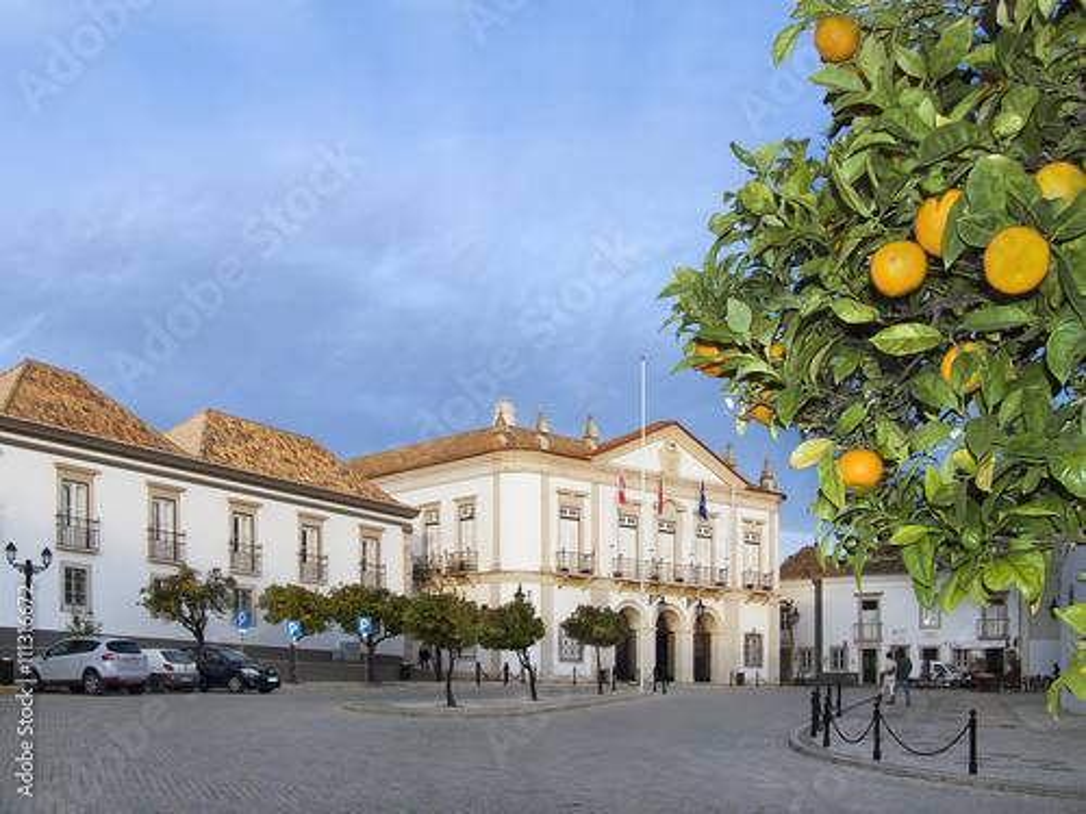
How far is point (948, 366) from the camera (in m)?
3.205
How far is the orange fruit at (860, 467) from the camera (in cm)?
344.3
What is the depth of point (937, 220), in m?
2.992
